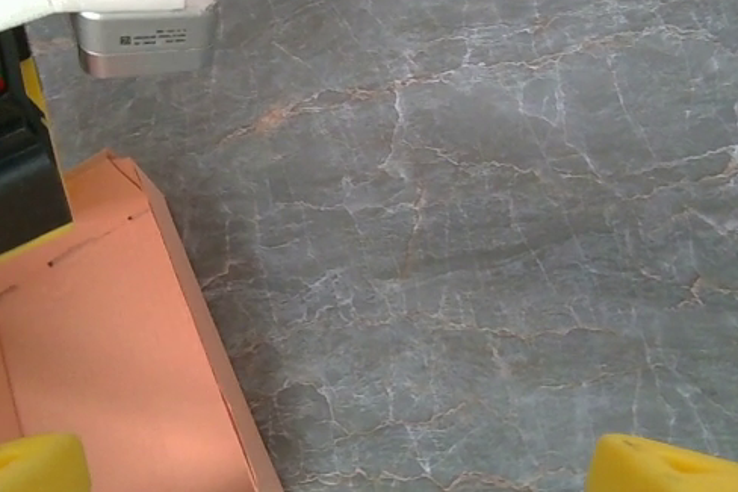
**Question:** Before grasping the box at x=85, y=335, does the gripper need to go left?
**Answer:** Yes.

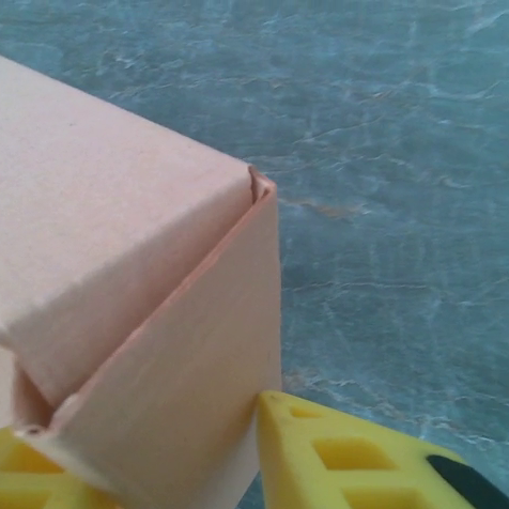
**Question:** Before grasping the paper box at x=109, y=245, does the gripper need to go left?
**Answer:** Yes.

